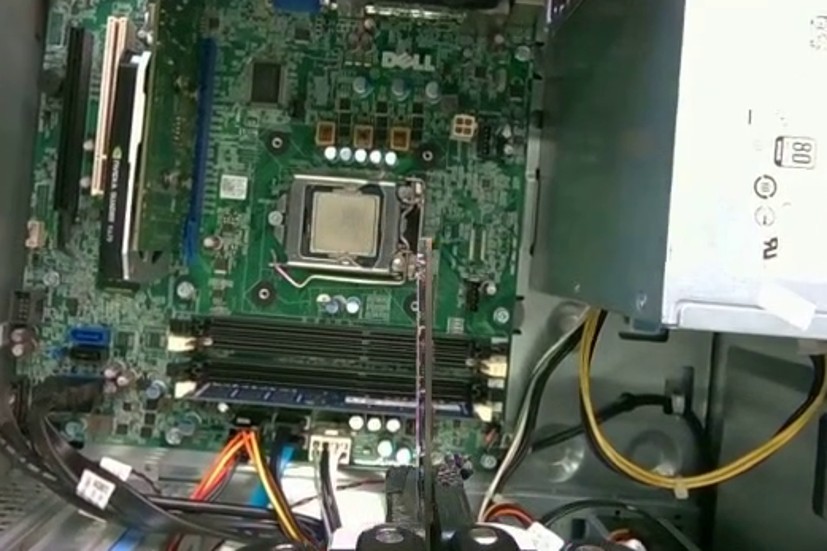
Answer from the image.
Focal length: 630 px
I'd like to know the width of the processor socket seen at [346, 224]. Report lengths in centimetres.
4.5 cm
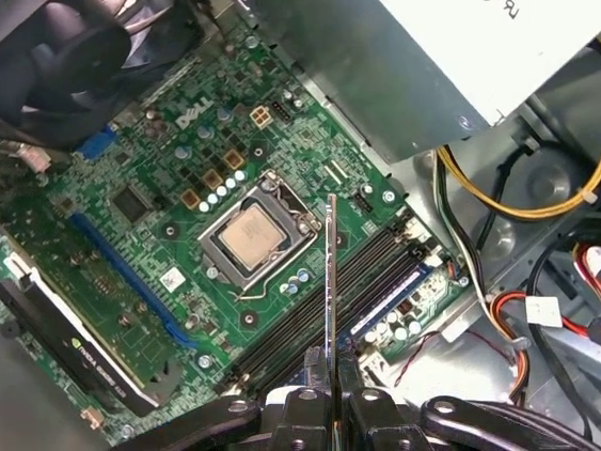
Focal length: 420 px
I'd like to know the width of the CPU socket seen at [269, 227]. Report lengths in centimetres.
4.9 cm
